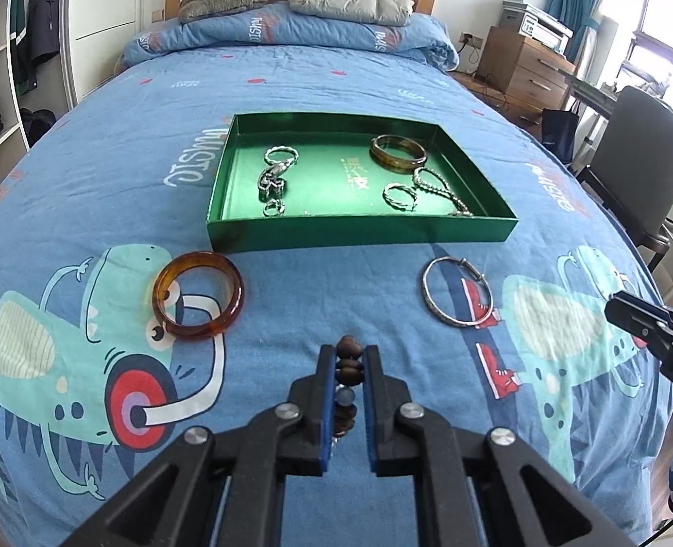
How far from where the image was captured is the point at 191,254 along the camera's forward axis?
227 millimetres

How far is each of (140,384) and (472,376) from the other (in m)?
0.24

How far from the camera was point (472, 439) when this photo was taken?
6.4 centimetres

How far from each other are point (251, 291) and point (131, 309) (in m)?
0.11

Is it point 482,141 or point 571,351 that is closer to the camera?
point 571,351

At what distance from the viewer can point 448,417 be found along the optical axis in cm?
17.9

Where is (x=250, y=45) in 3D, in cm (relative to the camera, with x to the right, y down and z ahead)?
(-38.0, -96.5, 95.9)

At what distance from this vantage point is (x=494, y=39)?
4.221ft

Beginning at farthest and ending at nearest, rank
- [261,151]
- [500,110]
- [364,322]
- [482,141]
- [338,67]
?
[500,110] > [338,67] > [482,141] > [261,151] > [364,322]

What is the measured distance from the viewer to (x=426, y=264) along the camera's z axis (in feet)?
0.84

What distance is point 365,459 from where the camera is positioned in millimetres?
161

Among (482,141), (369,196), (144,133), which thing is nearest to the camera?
(369,196)

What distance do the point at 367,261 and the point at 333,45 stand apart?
123.4 centimetres

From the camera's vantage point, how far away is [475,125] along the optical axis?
568 mm

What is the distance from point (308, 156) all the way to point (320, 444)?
1.098 ft

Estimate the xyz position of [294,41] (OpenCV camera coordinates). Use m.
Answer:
(-0.193, -0.980, 0.975)

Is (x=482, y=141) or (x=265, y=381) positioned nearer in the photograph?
(x=265, y=381)

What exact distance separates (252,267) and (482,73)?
210.6 cm

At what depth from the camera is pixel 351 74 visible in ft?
2.32

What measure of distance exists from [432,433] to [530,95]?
2079 mm

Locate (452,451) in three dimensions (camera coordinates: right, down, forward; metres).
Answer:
(0.027, 0.041, 0.056)

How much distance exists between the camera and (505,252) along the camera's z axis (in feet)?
0.94

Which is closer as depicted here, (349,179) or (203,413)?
(203,413)
